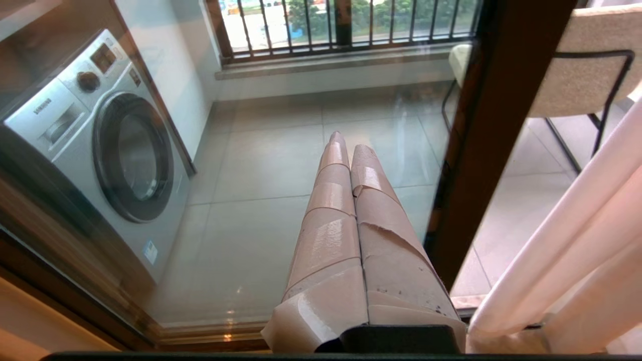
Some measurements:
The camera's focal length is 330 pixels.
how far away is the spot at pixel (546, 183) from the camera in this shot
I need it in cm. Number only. 148.6
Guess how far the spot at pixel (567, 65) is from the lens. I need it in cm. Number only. 109.0
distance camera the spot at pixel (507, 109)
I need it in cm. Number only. 37.8
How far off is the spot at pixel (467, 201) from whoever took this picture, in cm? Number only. 49.7
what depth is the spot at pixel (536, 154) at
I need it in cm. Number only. 162.2
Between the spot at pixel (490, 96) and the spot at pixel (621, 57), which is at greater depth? spot at pixel (621, 57)
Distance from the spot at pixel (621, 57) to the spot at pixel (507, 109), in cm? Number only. 109.5
